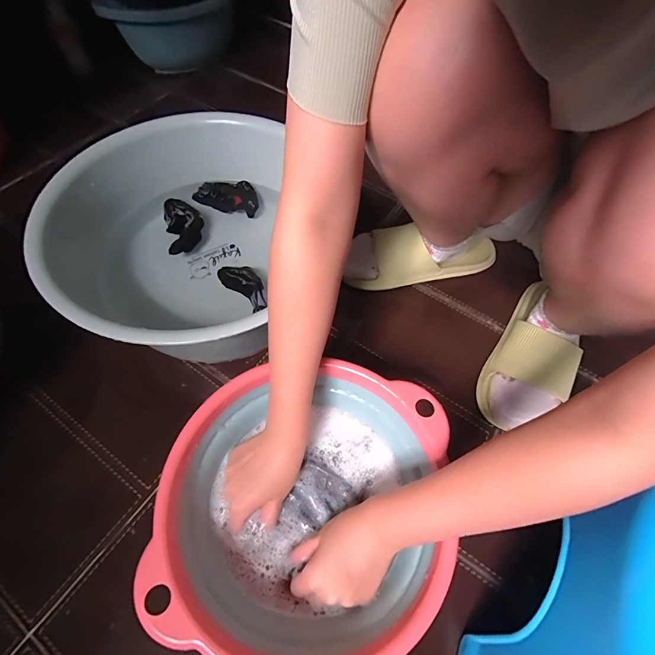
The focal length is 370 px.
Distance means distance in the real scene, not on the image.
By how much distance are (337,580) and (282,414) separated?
0.155 m

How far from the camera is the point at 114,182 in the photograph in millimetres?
533

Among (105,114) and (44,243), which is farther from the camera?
(105,114)

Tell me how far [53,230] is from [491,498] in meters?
0.544

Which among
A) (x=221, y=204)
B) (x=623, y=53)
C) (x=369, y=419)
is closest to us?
(x=623, y=53)

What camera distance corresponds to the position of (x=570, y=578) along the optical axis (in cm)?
28.2

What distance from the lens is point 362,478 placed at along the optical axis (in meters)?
0.411

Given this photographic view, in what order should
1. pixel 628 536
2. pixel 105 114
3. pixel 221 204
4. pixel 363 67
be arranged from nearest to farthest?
pixel 363 67 → pixel 628 536 → pixel 221 204 → pixel 105 114

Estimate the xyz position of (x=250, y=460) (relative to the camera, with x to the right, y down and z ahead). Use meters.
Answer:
(-0.079, 0.136, 0.377)

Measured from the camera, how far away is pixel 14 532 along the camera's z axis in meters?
0.561

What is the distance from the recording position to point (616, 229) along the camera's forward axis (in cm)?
19.7

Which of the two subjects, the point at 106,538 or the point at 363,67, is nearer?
the point at 363,67

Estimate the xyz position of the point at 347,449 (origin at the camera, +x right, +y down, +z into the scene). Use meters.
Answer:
(0.024, 0.140, 0.423)

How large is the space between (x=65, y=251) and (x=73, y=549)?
0.510m

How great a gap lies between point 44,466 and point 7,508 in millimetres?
67

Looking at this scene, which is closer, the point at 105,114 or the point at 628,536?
the point at 628,536

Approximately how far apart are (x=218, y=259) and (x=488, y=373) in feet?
1.410

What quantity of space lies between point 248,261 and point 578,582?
0.520 metres

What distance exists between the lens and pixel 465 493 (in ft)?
0.902

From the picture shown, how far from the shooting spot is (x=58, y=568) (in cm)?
60.2

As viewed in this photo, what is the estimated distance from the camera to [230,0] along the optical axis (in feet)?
2.732

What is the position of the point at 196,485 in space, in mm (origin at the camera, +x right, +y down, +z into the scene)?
(-131, 159, 370)

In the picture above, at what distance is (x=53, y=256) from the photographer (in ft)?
1.431
